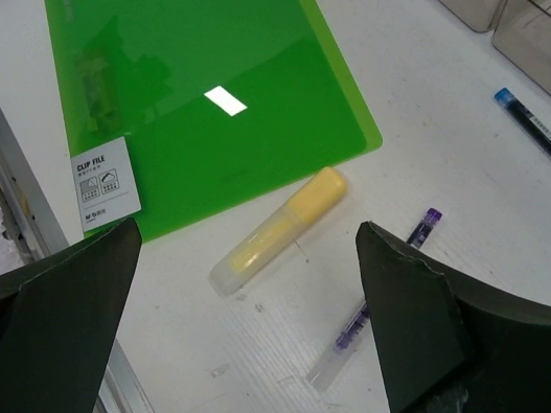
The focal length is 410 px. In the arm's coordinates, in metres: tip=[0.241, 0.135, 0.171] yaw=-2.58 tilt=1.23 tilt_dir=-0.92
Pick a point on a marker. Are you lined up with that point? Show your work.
Marker: at (333, 360)
Spot straight below the gripper: (306, 278)
Error right in the image ≈ 0.016 m
Error up in the image ≈ -0.054 m
Image right, in the arm's axes = (cos(yaw), sin(yaw)) = (cos(-2.58), sin(-2.58)) = (-0.846, -0.533)
Image up, in the arm's axes = (-sin(yaw), cos(yaw)) = (0.533, -0.846)
Move = error right · image right + error up · image up = 0.016 · (-0.846, -0.533) + (-0.054) · (0.533, -0.846) = (-0.042, 0.037) m
Goal = tip + move = (0.241, 0.135) + (-0.042, 0.037) = (0.199, 0.172) m
Distance to move = √((-0.042)² + 0.037²) = 0.056 m
Lined up (within 0.02 m)? 0.056 ≥ 0.02, so no
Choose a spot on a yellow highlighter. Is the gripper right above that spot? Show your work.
Yellow highlighter: at (325, 189)
Spot straight below the gripper: (306, 278)
Error right in the image ≈ 0.018 m
Error up in the image ≈ 0.058 m
Image right, in the arm's axes = (cos(yaw), sin(yaw)) = (cos(-2.58), sin(-2.58)) = (-0.846, -0.533)
Image up, in the arm's axes = (-sin(yaw), cos(yaw)) = (0.533, -0.846)
Move = error right · image right + error up · image up = 0.018 · (-0.846, -0.533) + 0.058 · (0.533, -0.846) = (0.016, -0.059) m
Goal = tip + move = (0.241, 0.135) + (0.016, -0.059) = (0.257, 0.076) m
Distance to move = √(0.016² + (-0.059)²) = 0.061 m
Lined up (within 0.02 m)? 0.061 ≥ 0.02, so no
